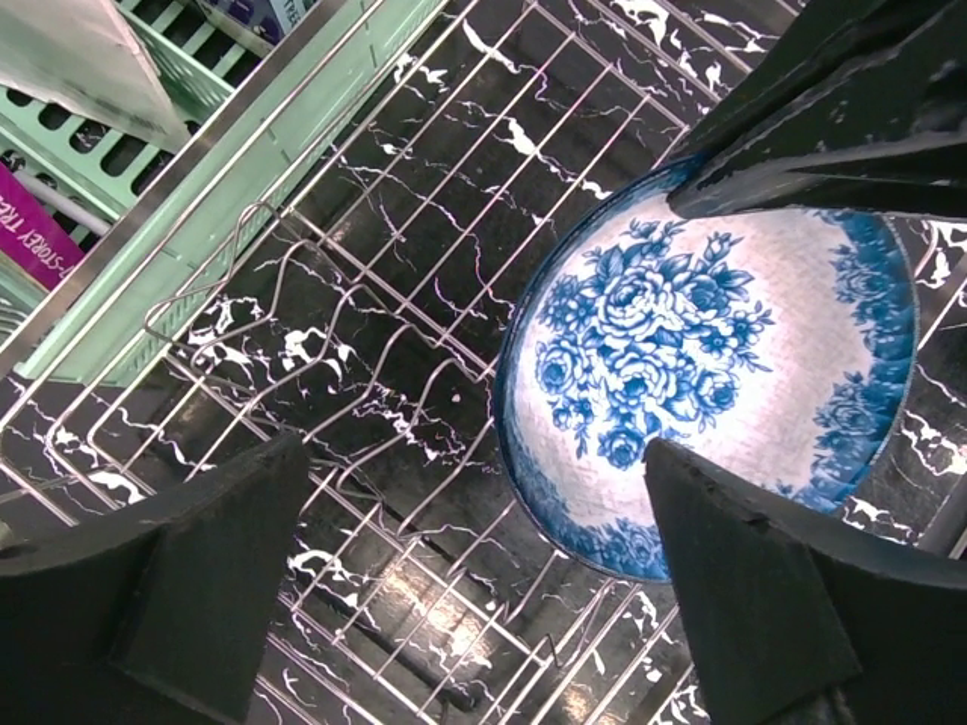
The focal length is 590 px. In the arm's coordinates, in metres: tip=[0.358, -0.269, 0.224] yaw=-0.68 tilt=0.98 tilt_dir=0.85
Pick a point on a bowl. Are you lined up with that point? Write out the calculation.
Bowl: at (750, 339)
Spot straight below the gripper: (460, 437)
Error right in the image ≈ 0.088 m
Error up in the image ≈ 0.034 m
Image right, in the arm's axes = (cos(yaw), sin(yaw)) = (cos(-0.68), sin(-0.68)) = (0.778, -0.629)
Image up, in the arm's axes = (-sin(yaw), cos(yaw)) = (0.629, 0.778)
Move = error right × image right + error up × image up = 0.088 × (0.778, -0.629) + 0.034 × (0.629, 0.778) = (0.090, -0.029) m
Goal = tip + move = (0.358, -0.269) + (0.090, -0.029) = (0.448, -0.298) m
Length of the move = √(0.090² + (-0.029)²) = 0.095 m
Lined up (within 0.02 m)? 0.095 ≥ 0.02, so no
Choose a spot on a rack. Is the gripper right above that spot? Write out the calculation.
Rack: at (552, 680)
Spot straight below the gripper: (460, 437)
Error right in the image ≈ 0.058 m
Error up in the image ≈ -0.145 m
Image right, in the arm's axes = (cos(yaw), sin(yaw)) = (cos(-0.68), sin(-0.68)) = (0.778, -0.629)
Image up, in the arm's axes = (-sin(yaw), cos(yaw)) = (0.629, 0.778)
Move = error right × image right + error up × image up = 0.058 × (0.778, -0.629) + (-0.145) × (0.629, 0.778) = (-0.046, -0.149) m
Goal = tip + move = (0.358, -0.269) + (-0.046, -0.149) = (0.312, -0.418) m
Length of the move = √((-0.046)² + (-0.149)²) = 0.156 m
Lined up (within 0.02 m)? 0.156 ≥ 0.02, so no
